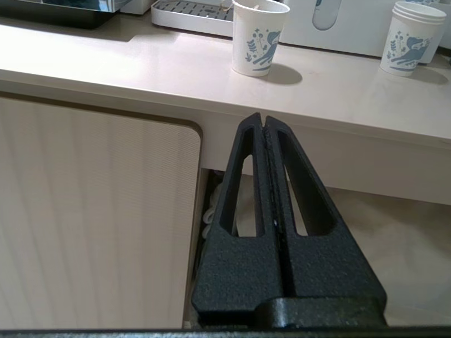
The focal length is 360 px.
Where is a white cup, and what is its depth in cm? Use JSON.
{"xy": [260, 12], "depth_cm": 43.4}
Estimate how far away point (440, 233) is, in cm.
70.1
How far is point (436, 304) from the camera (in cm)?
71.1
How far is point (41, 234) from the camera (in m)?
0.558
